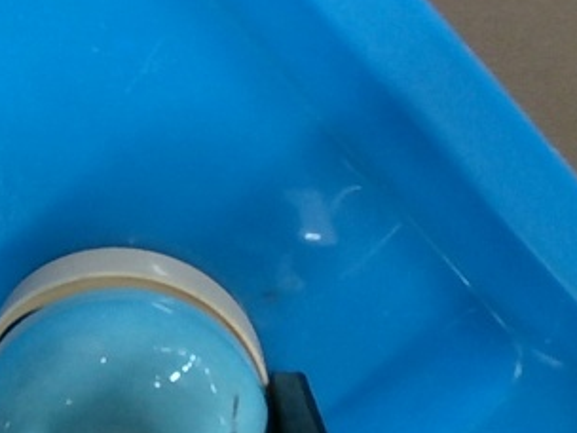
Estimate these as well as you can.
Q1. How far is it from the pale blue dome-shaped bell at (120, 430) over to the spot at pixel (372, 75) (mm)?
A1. It comes to 71 millimetres.

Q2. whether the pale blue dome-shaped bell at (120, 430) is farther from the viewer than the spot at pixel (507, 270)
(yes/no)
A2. No

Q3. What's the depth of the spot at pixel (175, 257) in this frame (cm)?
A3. About 15.6 centimetres.

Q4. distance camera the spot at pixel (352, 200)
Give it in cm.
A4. 15.8 centimetres.

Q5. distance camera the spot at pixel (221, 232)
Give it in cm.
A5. It's about 15.6 centimetres away.

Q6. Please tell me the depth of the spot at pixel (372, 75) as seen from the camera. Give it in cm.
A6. 12.5 centimetres.

